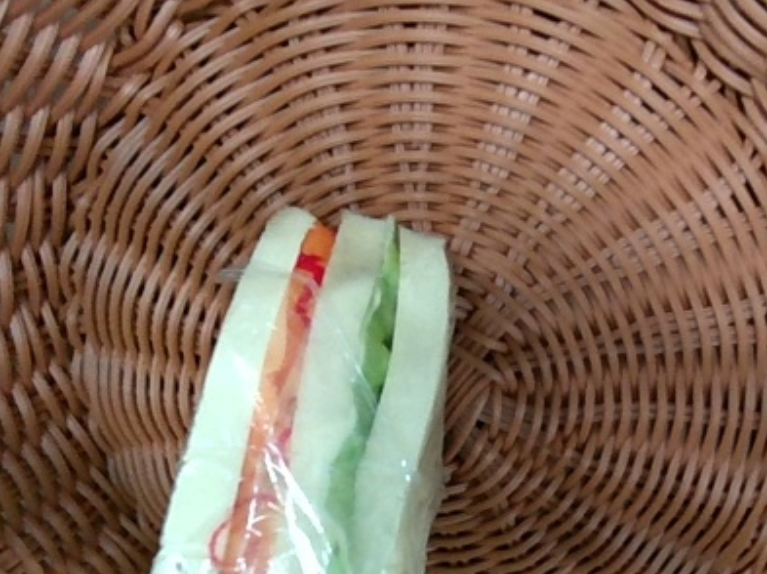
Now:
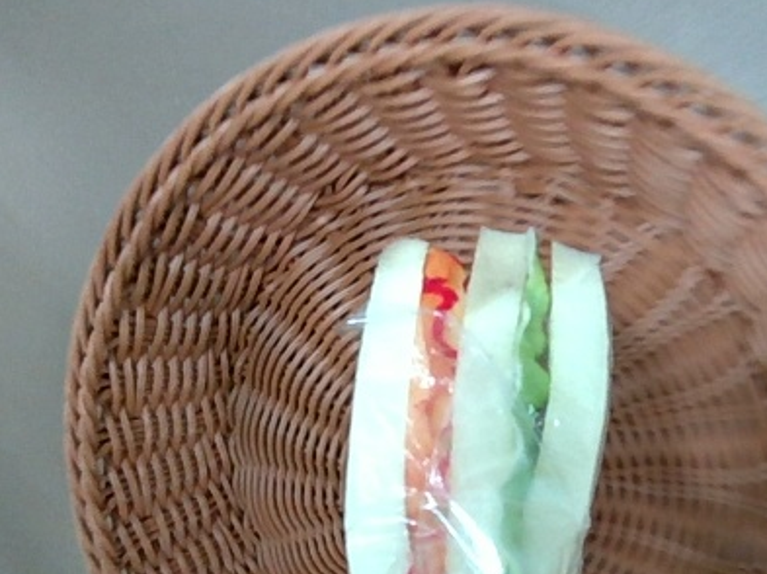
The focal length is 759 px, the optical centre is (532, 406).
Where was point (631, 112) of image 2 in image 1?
out of view
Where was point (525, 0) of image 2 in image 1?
out of view
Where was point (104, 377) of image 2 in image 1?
out of view
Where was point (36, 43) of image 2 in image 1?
out of view
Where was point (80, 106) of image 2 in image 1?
out of view
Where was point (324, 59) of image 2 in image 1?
out of view
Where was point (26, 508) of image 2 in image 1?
out of view
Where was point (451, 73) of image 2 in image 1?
out of view
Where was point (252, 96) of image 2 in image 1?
out of view
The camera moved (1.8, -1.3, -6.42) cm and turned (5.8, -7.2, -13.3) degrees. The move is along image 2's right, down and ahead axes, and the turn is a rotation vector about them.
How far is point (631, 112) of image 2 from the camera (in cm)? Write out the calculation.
Same point in image 1: out of view, so can't triangulate
Depth ≈ 22.0 cm
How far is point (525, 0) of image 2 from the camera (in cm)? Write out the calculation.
Same point in image 1: out of view, so can't triangulate
Depth ≈ 26.3 cm
